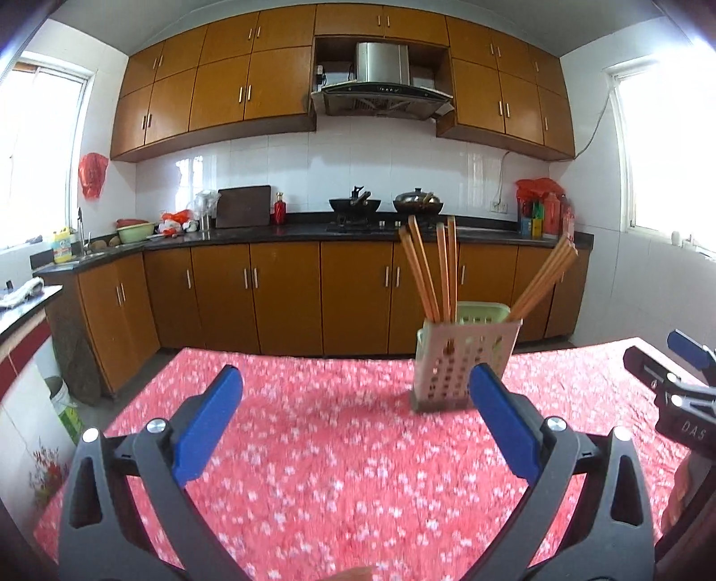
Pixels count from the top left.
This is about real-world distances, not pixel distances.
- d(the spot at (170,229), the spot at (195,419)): 2.08 meters.
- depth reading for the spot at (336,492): 0.23 meters.
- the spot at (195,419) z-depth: 0.07 meters.
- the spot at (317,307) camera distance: 1.48 meters.
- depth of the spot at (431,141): 1.76 meters.
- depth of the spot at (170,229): 1.62 meters.
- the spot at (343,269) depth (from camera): 1.43 meters.
